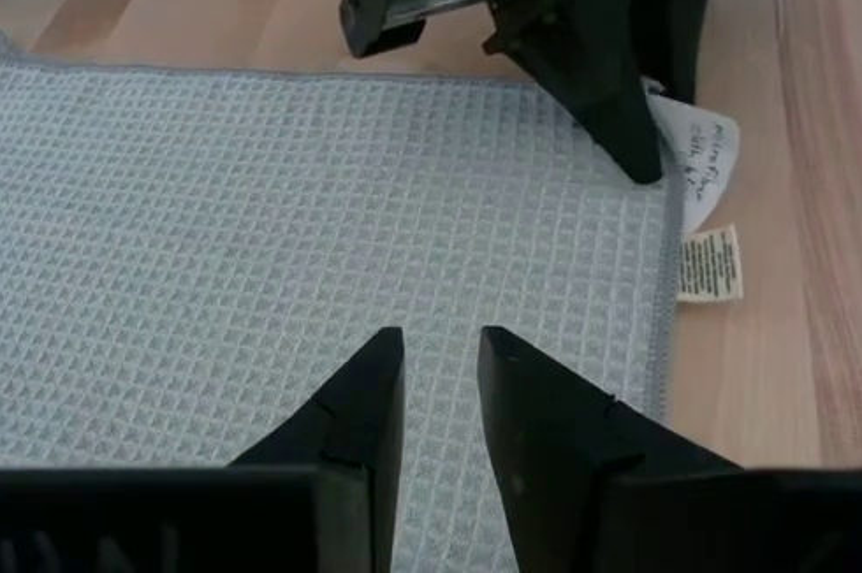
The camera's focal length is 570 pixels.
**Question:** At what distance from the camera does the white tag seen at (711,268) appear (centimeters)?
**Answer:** 19.2 cm

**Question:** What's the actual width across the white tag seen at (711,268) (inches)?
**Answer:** 0.7 in

